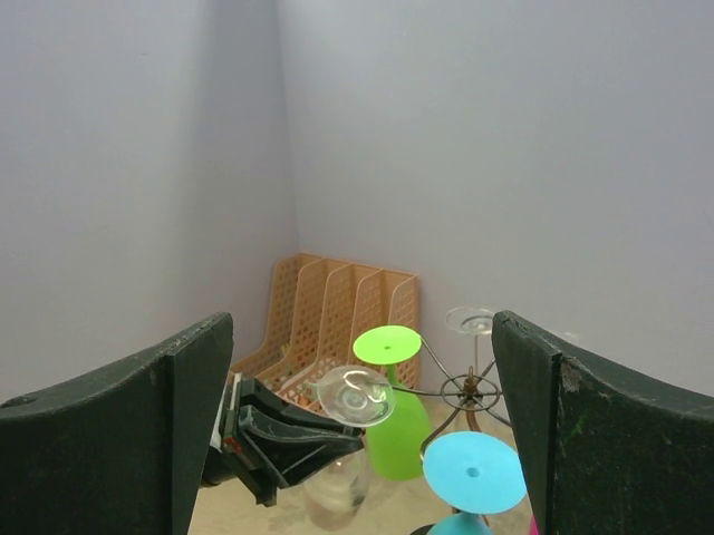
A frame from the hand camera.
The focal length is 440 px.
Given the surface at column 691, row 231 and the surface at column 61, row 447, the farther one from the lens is the surface at column 691, row 231.
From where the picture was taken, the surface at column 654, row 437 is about 0.066 m away.
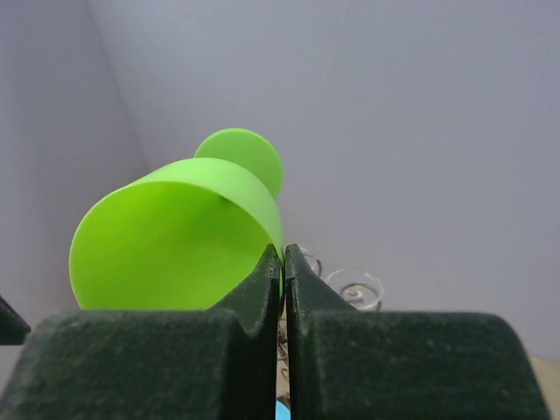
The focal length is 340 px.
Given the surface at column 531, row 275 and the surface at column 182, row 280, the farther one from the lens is the surface at column 531, row 275.
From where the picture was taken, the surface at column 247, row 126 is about 0.713 m away.
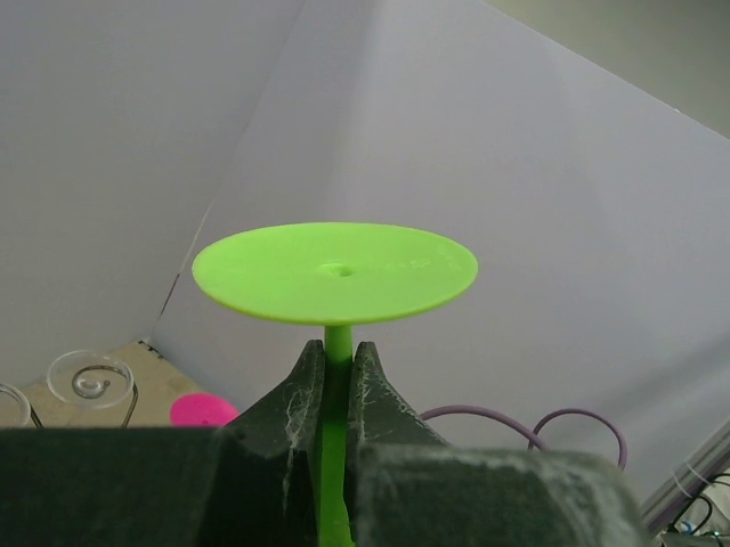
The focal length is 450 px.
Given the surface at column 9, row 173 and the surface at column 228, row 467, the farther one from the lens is the surface at column 9, row 173.
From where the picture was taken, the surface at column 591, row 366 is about 0.762 m away.
